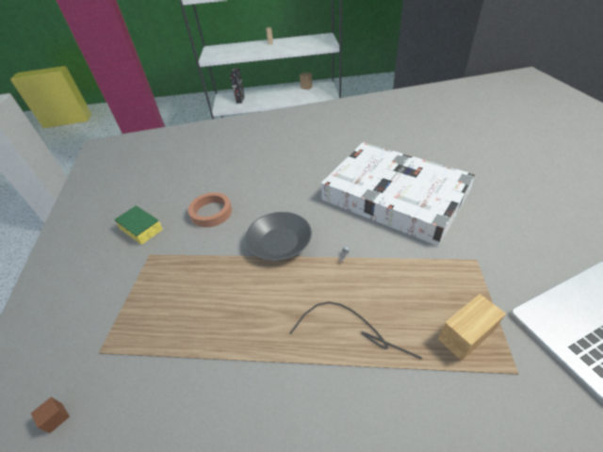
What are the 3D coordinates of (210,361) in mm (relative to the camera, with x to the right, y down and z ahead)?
(-150, 223, 562)

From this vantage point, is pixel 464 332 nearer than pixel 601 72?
Yes

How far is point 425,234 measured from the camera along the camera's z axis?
0.700 metres

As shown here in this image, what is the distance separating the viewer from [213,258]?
717 mm

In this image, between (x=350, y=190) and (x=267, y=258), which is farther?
(x=350, y=190)

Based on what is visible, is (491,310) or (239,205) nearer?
(491,310)

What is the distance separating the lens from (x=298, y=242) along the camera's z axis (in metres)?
0.725

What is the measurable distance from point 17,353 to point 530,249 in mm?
976

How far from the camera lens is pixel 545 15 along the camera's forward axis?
46.20 inches

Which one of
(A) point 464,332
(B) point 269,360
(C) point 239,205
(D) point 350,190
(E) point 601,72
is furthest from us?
(E) point 601,72

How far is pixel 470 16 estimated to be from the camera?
1172 mm

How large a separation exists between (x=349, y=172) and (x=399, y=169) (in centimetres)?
11.8

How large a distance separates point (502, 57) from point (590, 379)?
117.6 cm

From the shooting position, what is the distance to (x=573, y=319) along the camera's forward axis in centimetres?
55.4

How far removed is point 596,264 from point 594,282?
0.164 ft

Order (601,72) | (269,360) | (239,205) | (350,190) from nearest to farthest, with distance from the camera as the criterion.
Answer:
(269,360) → (350,190) → (239,205) → (601,72)

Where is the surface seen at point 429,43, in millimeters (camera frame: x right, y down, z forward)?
(545, -778, 1451)

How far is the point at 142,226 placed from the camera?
759mm

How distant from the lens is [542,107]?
3.494ft

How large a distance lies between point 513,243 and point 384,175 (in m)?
0.300

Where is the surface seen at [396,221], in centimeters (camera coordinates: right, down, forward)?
(20.3, -0.9, 72.7)

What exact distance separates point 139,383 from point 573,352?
675mm

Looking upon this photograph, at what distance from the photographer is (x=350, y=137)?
3.350ft
